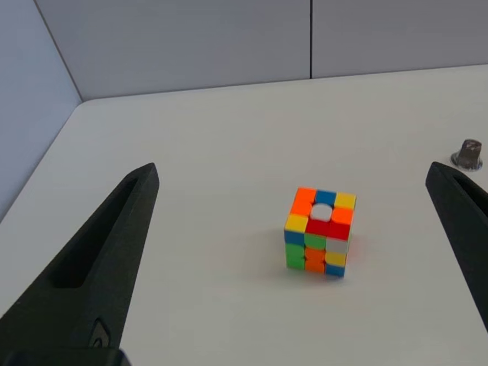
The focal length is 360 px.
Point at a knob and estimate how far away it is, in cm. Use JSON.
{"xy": [467, 155], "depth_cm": 42.0}
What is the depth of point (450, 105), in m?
0.534
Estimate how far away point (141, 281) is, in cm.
35.0
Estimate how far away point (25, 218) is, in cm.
42.4
